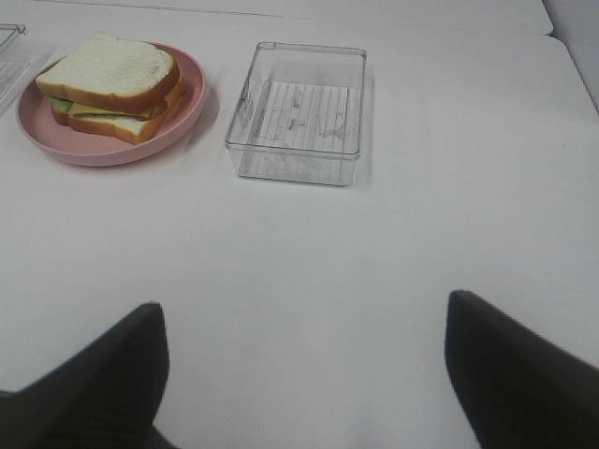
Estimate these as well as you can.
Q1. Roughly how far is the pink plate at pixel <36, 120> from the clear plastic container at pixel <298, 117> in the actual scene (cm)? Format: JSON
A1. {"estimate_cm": 29.0}

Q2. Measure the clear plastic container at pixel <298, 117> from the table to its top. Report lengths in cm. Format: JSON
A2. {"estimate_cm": 4.4}

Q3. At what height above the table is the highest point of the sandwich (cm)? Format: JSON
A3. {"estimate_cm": 5.6}

